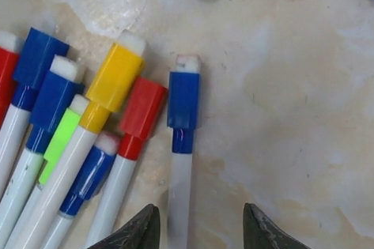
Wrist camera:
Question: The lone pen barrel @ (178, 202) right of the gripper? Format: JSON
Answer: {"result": false}

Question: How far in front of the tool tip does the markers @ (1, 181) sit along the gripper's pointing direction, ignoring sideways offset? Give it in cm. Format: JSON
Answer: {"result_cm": 1.1}

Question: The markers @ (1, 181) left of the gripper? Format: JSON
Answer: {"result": true}

